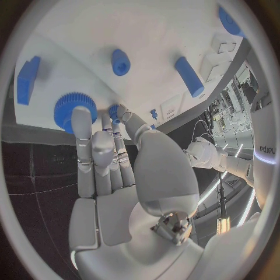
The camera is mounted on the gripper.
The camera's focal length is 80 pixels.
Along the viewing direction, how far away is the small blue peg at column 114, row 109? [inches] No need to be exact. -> 5 in
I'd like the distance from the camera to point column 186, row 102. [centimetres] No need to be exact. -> 20 cm
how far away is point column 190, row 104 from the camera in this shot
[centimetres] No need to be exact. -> 23 cm
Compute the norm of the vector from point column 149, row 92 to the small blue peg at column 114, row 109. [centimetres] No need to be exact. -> 6 cm
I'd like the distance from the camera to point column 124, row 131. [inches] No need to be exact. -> 9 in
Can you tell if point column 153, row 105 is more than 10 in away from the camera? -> No
